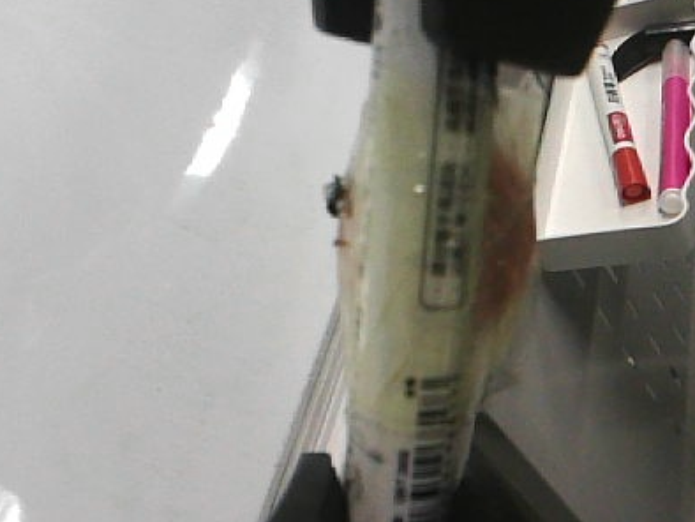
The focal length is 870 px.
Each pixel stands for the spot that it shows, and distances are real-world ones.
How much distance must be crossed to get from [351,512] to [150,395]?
0.448ft

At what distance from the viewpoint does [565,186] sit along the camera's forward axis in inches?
19.09

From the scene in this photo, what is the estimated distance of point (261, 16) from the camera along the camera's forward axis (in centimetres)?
31.0

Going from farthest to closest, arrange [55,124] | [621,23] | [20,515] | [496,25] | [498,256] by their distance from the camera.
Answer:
[621,23], [55,124], [20,515], [498,256], [496,25]

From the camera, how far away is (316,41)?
31.5 centimetres

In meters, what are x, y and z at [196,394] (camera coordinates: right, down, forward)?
(-0.040, 0.036, 0.236)

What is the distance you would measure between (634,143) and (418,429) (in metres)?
0.411

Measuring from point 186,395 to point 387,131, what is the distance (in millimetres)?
154

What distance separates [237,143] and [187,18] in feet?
0.163

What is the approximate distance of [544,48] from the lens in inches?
3.62

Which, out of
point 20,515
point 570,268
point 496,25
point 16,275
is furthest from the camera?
point 570,268

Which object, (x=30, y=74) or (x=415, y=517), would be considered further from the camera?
(x=30, y=74)

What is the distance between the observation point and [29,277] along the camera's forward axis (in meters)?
0.234

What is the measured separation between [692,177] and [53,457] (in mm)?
333

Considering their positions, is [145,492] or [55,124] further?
[55,124]

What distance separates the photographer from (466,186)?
0.318 feet

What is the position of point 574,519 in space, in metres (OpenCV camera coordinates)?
(0.111, 0.126, 0.418)

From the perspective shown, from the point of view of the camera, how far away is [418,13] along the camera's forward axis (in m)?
0.093

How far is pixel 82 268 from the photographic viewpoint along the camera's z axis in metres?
0.240

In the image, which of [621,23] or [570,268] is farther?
[621,23]

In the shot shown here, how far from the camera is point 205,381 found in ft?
0.782

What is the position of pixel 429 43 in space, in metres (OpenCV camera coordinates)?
(0.009, -0.023, 0.092)
